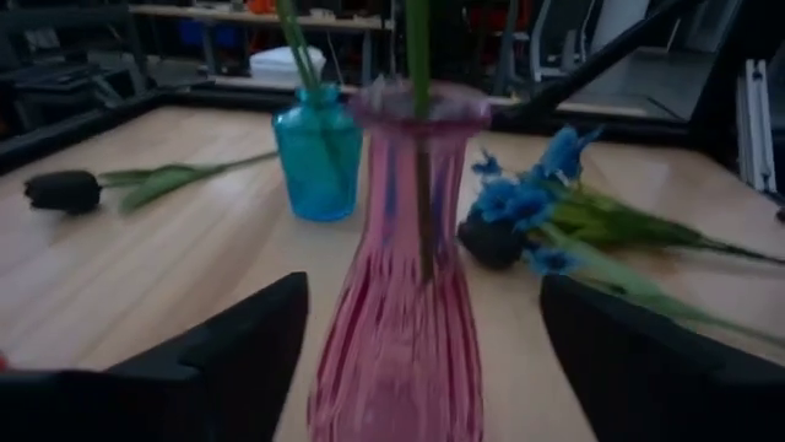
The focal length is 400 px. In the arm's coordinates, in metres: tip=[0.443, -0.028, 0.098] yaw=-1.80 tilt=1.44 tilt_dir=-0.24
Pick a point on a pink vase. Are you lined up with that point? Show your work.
Pink vase: at (396, 393)
Where the gripper would land if lowered vertically: (431, 298)
Error right in the image ≈ -0.007 m
Error up in the image ≈ -0.005 m
Image right, in the arm's axes = (cos(yaw), sin(yaw)) = (cos(-1.80), sin(-1.80)) = (-0.227, -0.974)
Image up, in the arm's axes = (-sin(yaw), cos(yaw)) = (0.974, -0.227)
Move = error right · image right + error up · image up = -0.007 · (-0.227, -0.974) + (-0.005) · (0.974, -0.227) = (-0.003, 0.008) m
Target = tip + move = (0.443, -0.028) + (-0.003, 0.008) = (0.440, -0.020) m
Distance to move = √((-0.003)² + 0.008²) = 0.009 m
Lined up (within 0.02 m)? 0.009 < 0.02, so yes
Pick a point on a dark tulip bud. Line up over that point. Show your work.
Dark tulip bud: at (64, 190)
Where the gripper would land if lowered vertically: (431, 298)
Error right in the image ≈ -0.259 m
Error up in the image ≈ 0.188 m
Image right, in the arm's axes = (cos(yaw), sin(yaw)) = (cos(-1.80), sin(-1.80)) = (-0.227, -0.974)
Image up, in the arm's axes = (-sin(yaw), cos(yaw)) = (0.974, -0.227)
Move = error right · image right + error up · image up = -0.259 · (-0.227, -0.974) + 0.188 · (0.974, -0.227) = (0.242, 0.210) m
Target = tip + move = (0.443, -0.028) + (0.242, 0.210) = (0.685, 0.182) m
Distance to move = √(0.242² + 0.210²) = 0.320 m
Lined up before the move (within 0.02 m)? 0.320 ≥ 0.02, so no
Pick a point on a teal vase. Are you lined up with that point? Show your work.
Teal vase: at (317, 130)
Where the gripper would land if lowered vertically: (431, 298)
Error right in the image ≈ -0.066 m
Error up in the image ≈ 0.194 m
Image right, in the arm's axes = (cos(yaw), sin(yaw)) = (cos(-1.80), sin(-1.80)) = (-0.227, -0.974)
Image up, in the arm's axes = (-sin(yaw), cos(yaw)) = (0.974, -0.227)
Move = error right · image right + error up · image up = -0.066 · (-0.227, -0.974) + 0.194 · (0.974, -0.227) = (0.204, 0.020) m
Target = tip + move = (0.443, -0.028) + (0.204, 0.020) = (0.647, -0.008) m
Distance to move = √(0.204² + 0.020²) = 0.205 m
Lined up (within 0.02 m)? 0.205 ≥ 0.02, so no
